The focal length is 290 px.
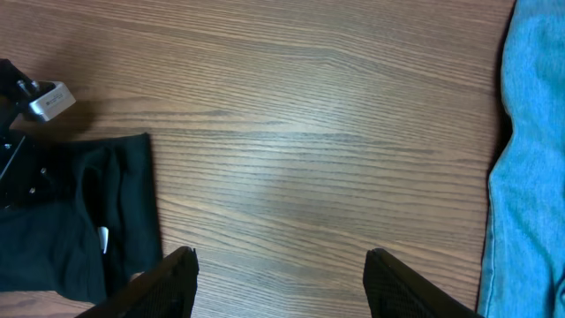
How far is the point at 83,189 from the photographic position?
34.8 cm

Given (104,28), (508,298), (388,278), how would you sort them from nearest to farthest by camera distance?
(388,278) → (508,298) → (104,28)

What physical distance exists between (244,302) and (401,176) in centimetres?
25.2

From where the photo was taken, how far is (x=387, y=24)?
0.36m

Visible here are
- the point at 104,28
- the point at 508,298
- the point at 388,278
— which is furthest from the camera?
the point at 104,28

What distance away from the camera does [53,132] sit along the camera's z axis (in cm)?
36.8

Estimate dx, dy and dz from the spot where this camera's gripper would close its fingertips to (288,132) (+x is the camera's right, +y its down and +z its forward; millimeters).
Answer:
(11, -67, 265)

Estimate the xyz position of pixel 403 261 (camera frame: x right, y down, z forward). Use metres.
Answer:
(0.153, 0.128, 0.353)

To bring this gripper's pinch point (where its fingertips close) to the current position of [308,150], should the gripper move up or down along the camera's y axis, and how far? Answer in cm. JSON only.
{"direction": "up", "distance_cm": 4.4}

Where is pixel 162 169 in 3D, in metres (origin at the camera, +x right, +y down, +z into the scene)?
(-0.149, 0.014, 0.364)

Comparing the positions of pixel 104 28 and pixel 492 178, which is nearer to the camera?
pixel 492 178

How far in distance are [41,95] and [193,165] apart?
0.17m

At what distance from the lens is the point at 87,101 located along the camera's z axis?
36.8cm

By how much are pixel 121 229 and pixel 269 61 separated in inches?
11.07

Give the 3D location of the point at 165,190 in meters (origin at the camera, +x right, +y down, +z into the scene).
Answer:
(-0.145, 0.041, 0.363)

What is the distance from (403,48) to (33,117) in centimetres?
41.9

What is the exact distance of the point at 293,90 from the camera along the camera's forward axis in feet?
1.18

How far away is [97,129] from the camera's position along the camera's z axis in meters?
0.37

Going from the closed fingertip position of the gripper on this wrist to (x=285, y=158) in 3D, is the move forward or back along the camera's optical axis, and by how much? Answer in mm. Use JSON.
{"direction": "forward", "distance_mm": 265}

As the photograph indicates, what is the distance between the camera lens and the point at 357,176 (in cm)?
35.6

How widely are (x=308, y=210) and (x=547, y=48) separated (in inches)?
13.08

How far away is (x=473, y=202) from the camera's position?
351 mm

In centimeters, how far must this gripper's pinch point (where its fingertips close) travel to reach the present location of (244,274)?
28.9

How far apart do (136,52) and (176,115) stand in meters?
0.10

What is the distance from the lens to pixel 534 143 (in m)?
0.32

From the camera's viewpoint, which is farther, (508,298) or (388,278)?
(508,298)
